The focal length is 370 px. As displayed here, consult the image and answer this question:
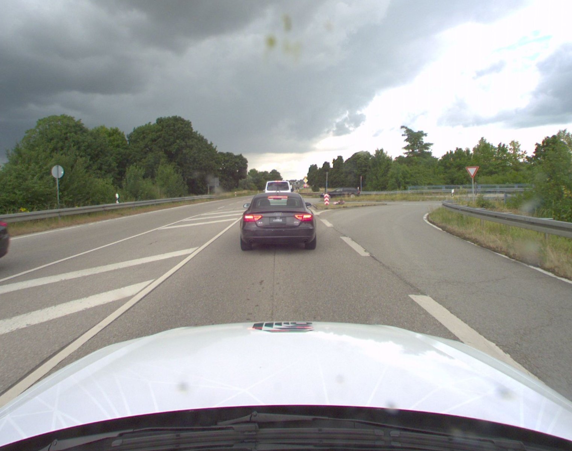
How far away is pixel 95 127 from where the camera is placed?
53037 mm

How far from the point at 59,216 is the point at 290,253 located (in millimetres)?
12610

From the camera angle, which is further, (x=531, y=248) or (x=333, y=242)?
(x=333, y=242)

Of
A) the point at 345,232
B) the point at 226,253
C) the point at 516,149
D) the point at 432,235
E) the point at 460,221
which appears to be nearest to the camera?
the point at 226,253

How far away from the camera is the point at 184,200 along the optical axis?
3541 cm

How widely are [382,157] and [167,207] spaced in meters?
48.4

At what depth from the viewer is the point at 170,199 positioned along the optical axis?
3117cm

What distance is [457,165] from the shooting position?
6900cm

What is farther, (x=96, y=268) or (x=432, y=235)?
(x=432, y=235)

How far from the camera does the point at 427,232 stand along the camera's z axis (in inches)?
475

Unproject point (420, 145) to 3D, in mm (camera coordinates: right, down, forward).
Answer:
(19512, -11646, 52681)

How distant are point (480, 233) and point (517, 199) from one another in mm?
19170

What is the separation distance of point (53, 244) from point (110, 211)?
14.3 metres

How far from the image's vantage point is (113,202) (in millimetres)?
24682

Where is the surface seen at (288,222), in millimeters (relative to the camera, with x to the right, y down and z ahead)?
(42, -89, 7989)

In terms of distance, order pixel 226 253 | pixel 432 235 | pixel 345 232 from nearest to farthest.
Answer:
pixel 226 253 → pixel 432 235 → pixel 345 232

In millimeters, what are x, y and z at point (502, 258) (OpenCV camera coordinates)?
(4398, 628, 7669)

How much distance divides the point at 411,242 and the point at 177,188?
107 feet

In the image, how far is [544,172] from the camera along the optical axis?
57.2 feet

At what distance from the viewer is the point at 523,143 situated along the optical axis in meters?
65.5

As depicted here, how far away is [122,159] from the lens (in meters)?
51.5

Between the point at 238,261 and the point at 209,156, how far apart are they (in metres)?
47.7

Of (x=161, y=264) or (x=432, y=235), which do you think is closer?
(x=161, y=264)
